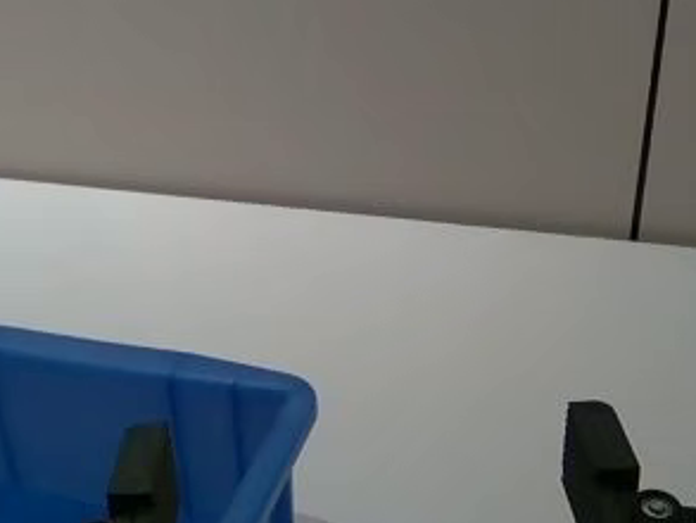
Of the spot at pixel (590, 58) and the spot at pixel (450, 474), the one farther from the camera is the spot at pixel (590, 58).
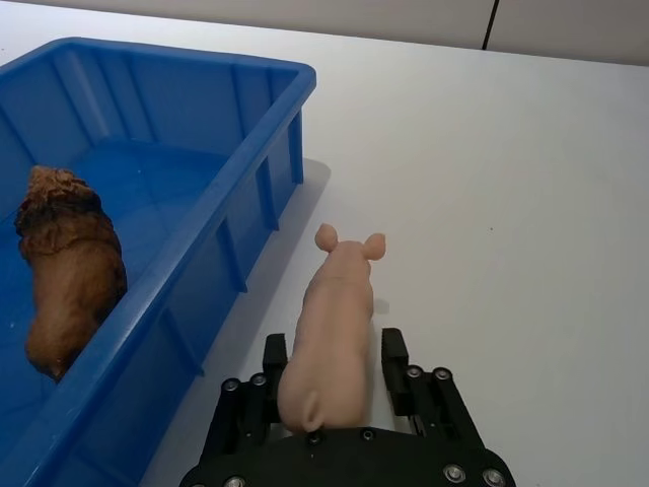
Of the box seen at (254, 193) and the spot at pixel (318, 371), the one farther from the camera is the box seen at (254, 193).
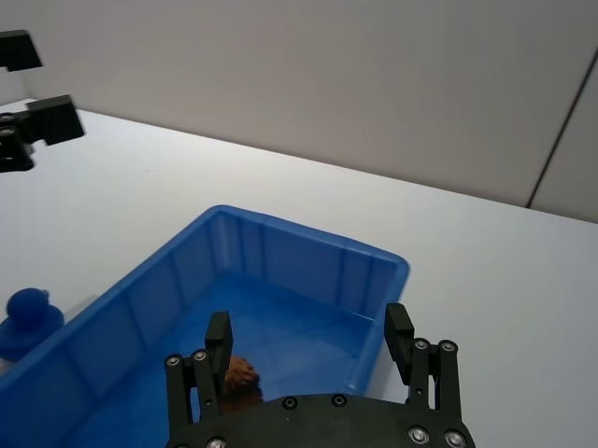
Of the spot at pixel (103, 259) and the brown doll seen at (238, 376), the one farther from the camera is the spot at pixel (103, 259).
